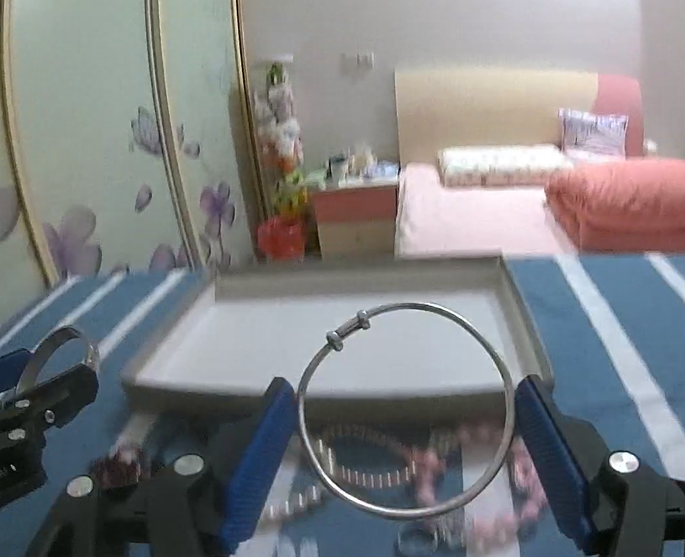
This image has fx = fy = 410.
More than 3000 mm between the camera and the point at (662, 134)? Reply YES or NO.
NO
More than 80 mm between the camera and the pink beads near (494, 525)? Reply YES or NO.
YES
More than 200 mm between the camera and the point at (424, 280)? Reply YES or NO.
YES
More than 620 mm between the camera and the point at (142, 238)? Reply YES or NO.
YES
